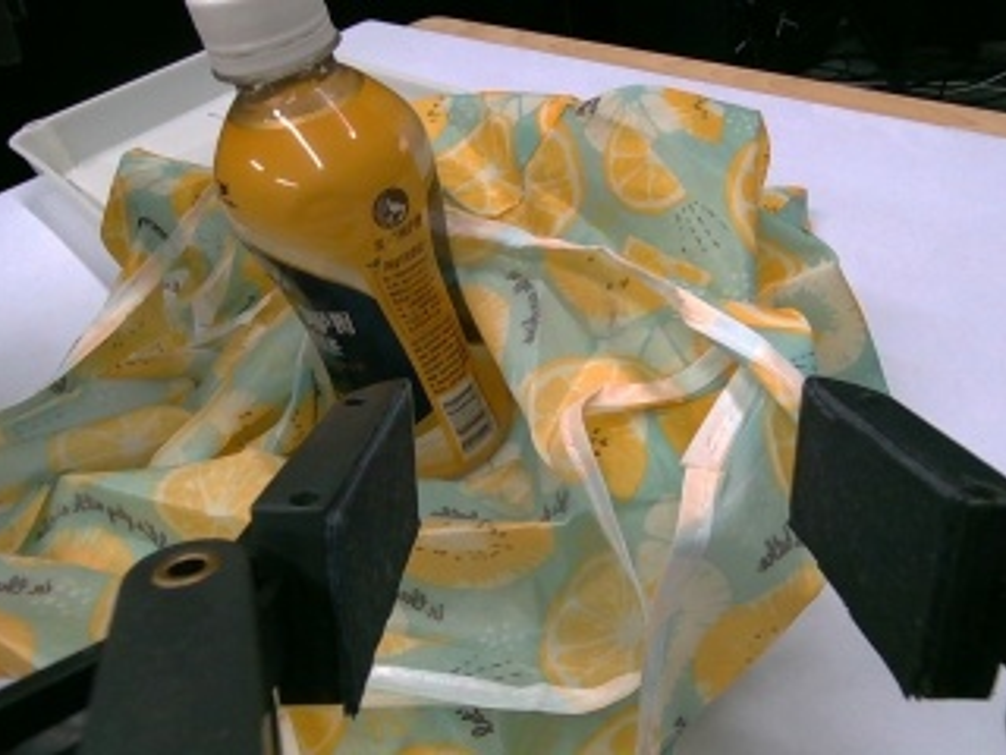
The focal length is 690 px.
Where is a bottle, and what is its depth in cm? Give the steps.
Location: (322, 152)
Endpoints: (263, 257), (439, 200)
Size in pixels = sqrt((439 - 263)**2 + (257 - 200)**2) = 185 px
Physical size ~ 5.0 cm
Distance = focal length * physical size / size in pixels = 690 * 5.0 / 185 = 18.6 cm
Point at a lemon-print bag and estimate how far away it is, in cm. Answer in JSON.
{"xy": [693, 577], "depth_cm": 13.3}
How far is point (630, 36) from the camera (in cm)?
160.5
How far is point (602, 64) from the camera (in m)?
0.507
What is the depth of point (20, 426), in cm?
21.1
